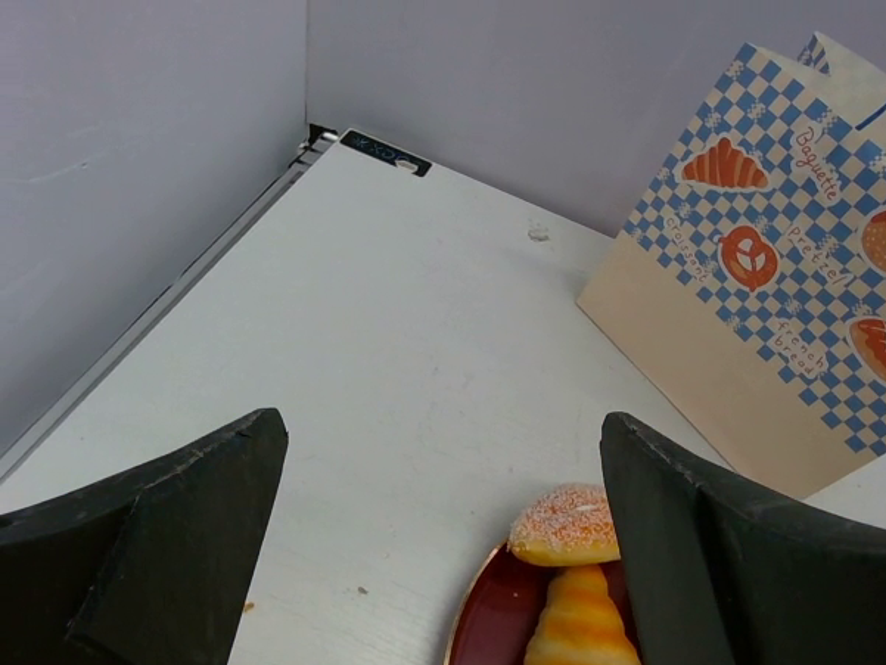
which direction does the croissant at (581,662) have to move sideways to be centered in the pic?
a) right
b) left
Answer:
b
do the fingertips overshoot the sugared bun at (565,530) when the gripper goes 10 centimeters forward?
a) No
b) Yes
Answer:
b
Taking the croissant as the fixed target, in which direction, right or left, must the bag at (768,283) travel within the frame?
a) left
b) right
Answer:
a
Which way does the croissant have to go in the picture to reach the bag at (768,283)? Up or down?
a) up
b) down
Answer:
a
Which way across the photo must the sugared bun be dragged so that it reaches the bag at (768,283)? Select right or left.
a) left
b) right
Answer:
b
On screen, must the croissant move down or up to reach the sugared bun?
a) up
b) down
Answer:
a
